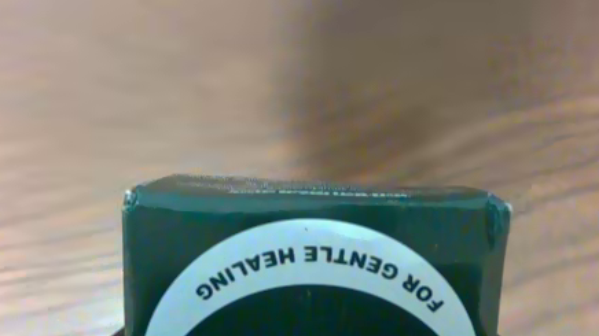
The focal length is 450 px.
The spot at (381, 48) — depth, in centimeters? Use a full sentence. From where the picture was taken, the spot at (381, 48) is about 15.2 cm away.
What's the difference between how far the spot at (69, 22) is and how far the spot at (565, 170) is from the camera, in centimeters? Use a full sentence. Along the depth axis, the spot at (69, 22) lies beyond the spot at (565, 170) by 2.2 cm.
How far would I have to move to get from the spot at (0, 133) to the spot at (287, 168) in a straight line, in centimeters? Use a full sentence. The distance from the spot at (0, 133) to the spot at (287, 168) is 11.4 cm.
